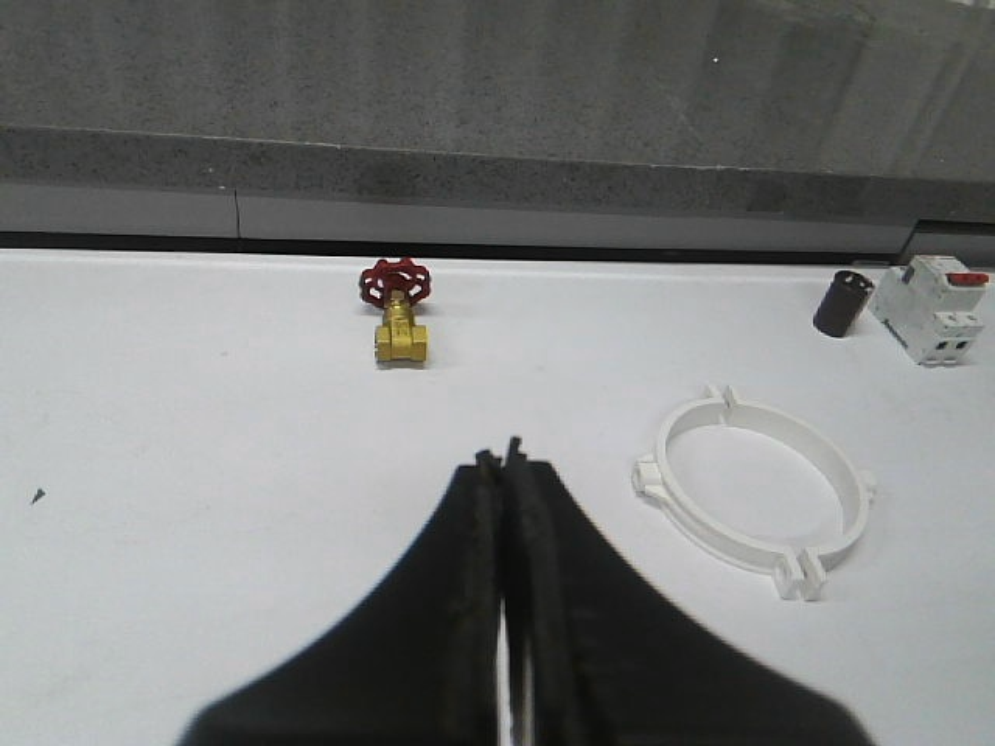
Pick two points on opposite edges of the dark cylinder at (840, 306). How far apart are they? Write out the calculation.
Physical span ≈ 5.1 cm
Edges: (827, 333), (858, 273)
Span in the image = √((858 - 827)² + (333 - 273)²) = 68 px
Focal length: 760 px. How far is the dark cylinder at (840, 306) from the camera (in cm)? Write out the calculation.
Distance = focal length · physical span / span in the image = 760 · 5.1 / 68 = 57.0 cm
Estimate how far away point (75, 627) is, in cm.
35.5
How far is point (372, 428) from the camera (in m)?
0.476
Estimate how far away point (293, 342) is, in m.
0.526
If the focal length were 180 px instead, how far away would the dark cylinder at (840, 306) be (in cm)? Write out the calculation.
Distance = focal length · physical span / span in the image = 180 · 5.1 / 68 = 13.5 cm
